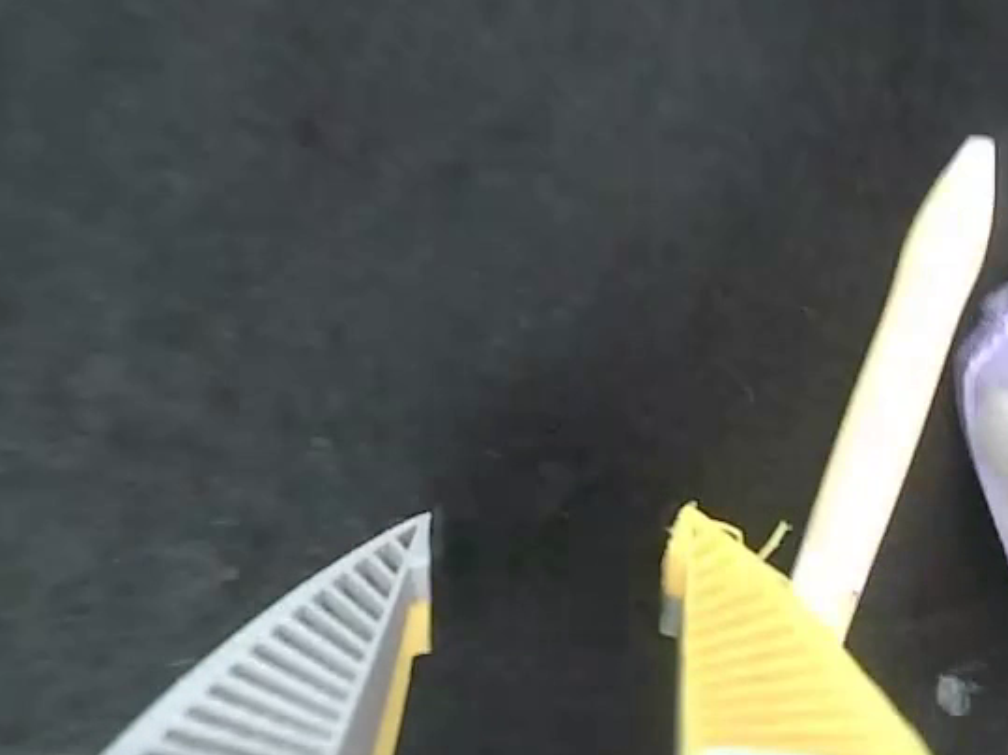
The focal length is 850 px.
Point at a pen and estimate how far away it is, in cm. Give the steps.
Pixel: (892, 395)
Opposite edges: (863, 369), (934, 394)
Size in the image = √((934 − 863)² + (394 − 369)²) = 75 px
Actual size ≈ 1.3 cm
Depth = focal length × actual size / size in the image = 850 × 1.3 / 75 = 14.7 cm
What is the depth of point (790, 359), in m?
0.154
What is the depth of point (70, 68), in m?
0.124
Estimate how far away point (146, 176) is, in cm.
12.9
